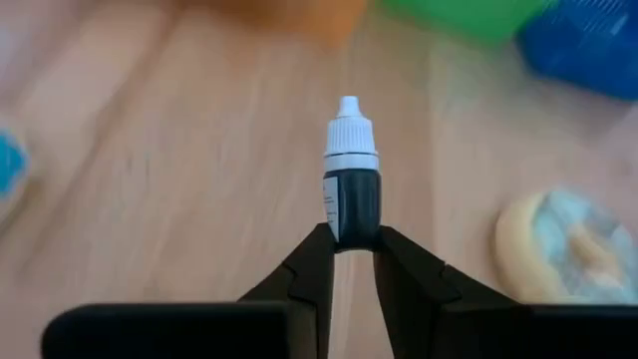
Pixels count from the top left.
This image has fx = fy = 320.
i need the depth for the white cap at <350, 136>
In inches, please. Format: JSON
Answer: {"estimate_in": 4.1}
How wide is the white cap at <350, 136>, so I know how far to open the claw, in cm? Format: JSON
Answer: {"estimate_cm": 1.5}
